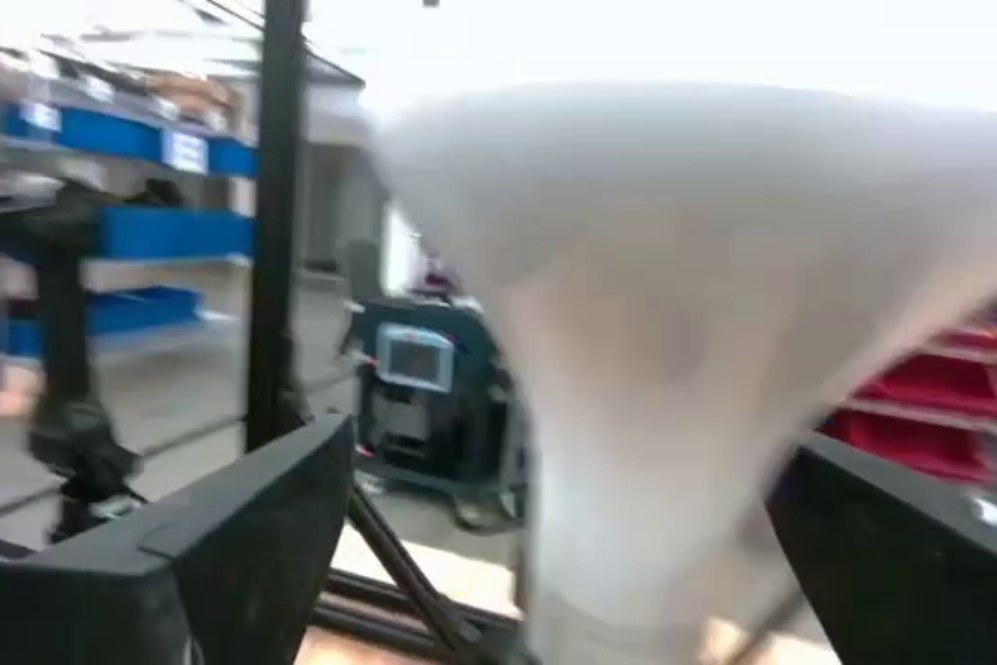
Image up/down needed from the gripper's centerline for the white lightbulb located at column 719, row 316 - Up
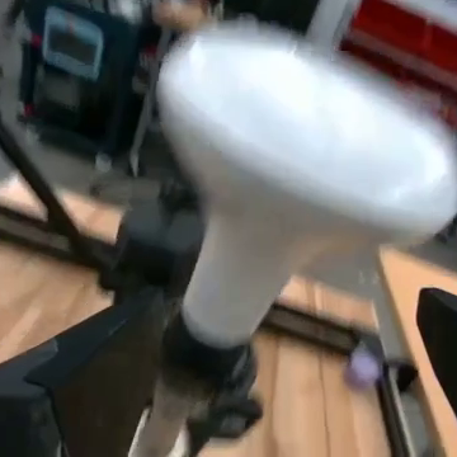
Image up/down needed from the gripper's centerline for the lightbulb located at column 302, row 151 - Up
